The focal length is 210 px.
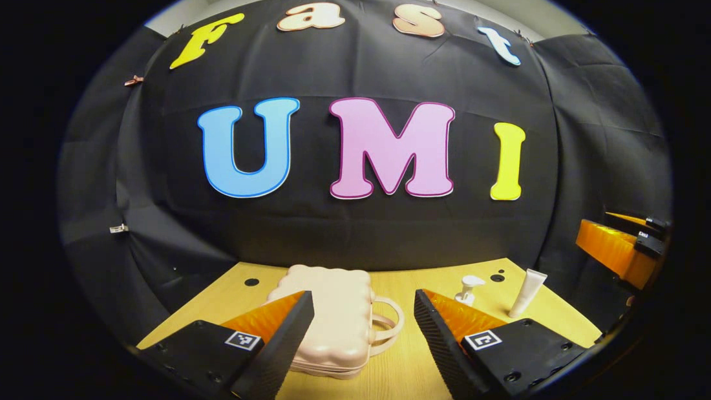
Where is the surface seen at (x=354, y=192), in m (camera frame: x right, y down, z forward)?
(-0.003, -0.022, 0.563)

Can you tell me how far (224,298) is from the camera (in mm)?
482

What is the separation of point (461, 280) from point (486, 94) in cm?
73.8

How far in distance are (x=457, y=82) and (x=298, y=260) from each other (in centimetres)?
84.3

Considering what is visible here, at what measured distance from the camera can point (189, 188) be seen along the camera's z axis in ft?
1.769

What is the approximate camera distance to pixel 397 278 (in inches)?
25.87

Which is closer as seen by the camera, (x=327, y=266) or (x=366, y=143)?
(x=366, y=143)

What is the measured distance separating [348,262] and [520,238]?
2.318 feet

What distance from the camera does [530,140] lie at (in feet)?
1.829

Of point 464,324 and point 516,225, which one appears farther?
point 516,225

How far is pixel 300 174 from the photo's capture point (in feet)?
1.799

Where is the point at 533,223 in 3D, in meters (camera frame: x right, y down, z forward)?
(0.743, 0.114, 0.637)

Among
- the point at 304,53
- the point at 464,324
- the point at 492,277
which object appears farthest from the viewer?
the point at 492,277

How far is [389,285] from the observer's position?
62.0 cm

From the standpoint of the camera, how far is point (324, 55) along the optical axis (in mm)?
481

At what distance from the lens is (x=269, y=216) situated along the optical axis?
0.591 meters

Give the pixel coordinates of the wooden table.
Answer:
(396, 375)

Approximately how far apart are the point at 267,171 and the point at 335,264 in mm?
392
